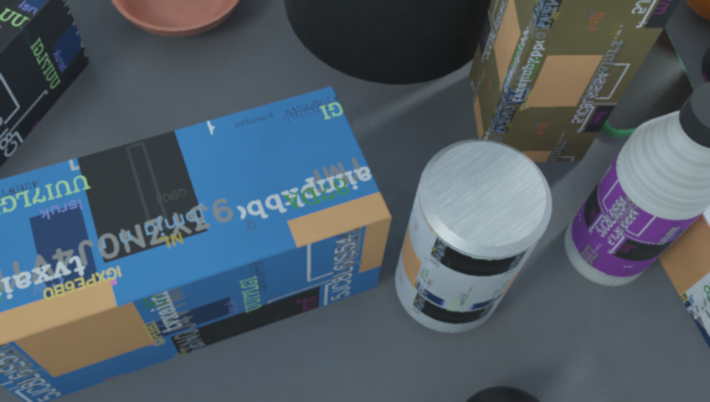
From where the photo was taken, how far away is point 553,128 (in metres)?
0.487

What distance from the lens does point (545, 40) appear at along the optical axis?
16.09 inches

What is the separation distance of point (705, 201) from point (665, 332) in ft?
0.388

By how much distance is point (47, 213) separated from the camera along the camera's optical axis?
0.377m

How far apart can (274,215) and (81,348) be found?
4.67 inches

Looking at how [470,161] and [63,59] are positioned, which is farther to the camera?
[63,59]

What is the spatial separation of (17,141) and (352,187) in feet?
0.820

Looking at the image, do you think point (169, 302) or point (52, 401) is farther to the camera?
point (52, 401)

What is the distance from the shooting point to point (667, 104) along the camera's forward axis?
544mm

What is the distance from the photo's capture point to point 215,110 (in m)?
0.530

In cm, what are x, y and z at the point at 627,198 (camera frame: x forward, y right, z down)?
(40.7, 14.6, -0.1)

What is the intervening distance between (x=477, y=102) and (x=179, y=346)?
259 millimetres

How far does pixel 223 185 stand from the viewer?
39.0 cm

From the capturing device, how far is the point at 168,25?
1.830ft

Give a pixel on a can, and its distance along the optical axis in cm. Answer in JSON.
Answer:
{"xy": [470, 233], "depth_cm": 36.0}

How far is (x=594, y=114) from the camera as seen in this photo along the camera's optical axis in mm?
475

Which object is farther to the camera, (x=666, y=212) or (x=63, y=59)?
(x=63, y=59)

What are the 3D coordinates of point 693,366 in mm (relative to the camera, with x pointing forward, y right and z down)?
(462, 206, 101)
